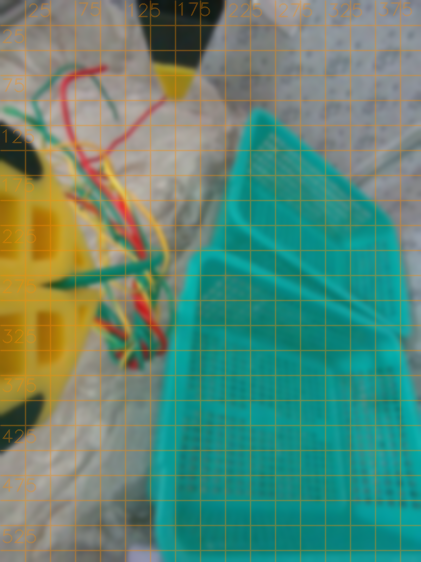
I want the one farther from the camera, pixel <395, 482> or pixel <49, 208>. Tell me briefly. Pixel <395, 482>, by depth.
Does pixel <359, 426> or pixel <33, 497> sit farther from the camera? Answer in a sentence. The farther one is pixel <359, 426>.
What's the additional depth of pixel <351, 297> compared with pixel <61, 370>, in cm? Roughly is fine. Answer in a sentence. The gap is 38 cm.
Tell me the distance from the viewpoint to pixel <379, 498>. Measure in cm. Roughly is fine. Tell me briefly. 42 cm.
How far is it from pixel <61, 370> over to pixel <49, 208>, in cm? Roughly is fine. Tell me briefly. Roughly 3 cm in a straight line.
